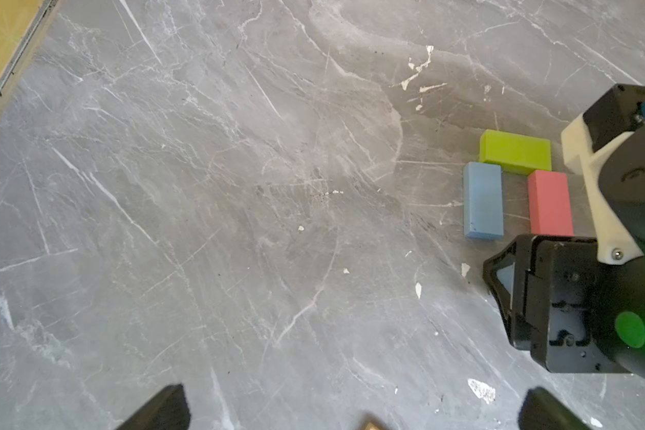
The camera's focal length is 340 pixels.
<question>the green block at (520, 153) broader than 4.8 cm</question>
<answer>no</answer>
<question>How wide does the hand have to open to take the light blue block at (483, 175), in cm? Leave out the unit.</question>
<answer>3.3</answer>
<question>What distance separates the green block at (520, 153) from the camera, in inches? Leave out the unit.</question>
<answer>12.1</answer>
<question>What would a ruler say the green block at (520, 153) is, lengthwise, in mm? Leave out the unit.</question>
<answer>64</answer>
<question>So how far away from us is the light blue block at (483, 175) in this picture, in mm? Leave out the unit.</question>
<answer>296</answer>
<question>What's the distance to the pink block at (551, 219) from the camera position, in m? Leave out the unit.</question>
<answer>0.287</answer>
